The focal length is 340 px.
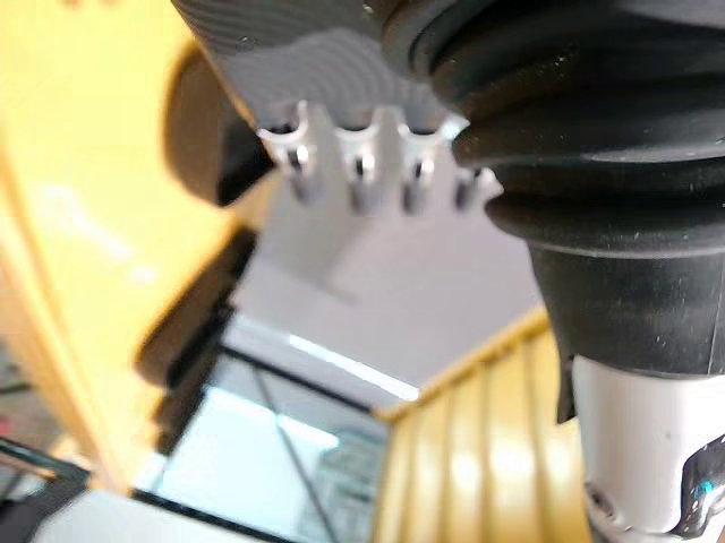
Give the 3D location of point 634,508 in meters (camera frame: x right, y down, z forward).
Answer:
(0.066, 0.057, 0.087)

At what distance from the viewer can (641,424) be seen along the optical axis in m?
0.077

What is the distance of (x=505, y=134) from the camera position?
0.060m

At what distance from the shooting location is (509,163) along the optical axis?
2.60 inches

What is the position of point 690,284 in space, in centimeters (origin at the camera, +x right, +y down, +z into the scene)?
(5.6, 0.0, 6.1)

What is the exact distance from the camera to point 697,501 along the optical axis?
0.081 metres

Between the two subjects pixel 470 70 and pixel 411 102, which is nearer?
pixel 470 70

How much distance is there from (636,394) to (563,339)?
1.8 cm

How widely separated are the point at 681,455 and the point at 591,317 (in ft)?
0.123

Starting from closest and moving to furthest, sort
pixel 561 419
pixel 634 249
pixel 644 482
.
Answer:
pixel 634 249, pixel 644 482, pixel 561 419

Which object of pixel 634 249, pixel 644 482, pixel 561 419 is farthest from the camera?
pixel 561 419

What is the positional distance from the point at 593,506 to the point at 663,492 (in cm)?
2.8

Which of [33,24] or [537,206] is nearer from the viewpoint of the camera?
[537,206]

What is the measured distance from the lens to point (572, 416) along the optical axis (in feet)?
0.326

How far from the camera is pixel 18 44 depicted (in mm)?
108

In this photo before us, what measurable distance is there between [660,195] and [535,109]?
24 mm

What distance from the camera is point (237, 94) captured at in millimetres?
89

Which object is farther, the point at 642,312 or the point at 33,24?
the point at 33,24

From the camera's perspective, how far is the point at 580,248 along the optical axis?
6.1 cm

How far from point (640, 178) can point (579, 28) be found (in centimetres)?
2.5

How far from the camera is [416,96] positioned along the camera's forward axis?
0.288ft

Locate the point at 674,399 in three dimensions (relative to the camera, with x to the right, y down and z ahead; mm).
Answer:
(63, 25, 72)
